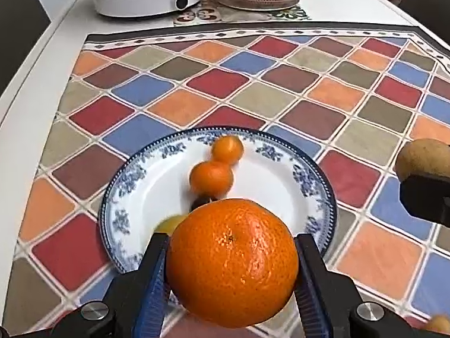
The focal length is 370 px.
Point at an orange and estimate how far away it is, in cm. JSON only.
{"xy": [230, 260], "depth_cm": 9.1}
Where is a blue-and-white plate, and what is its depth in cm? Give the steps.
Pixel: (276, 174)
Endpoints: (101, 205), (329, 184)
Span in pixels = √((329 - 101)² + (205 - 184)²) = 229 px
Physical span ≈ 22.0 cm
Distance = focal length · physical span / span in pixels = 370 · 22.0 / 229 = 35.5 cm
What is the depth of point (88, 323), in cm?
7.2
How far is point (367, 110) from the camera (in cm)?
47.1
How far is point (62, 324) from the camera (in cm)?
7.0
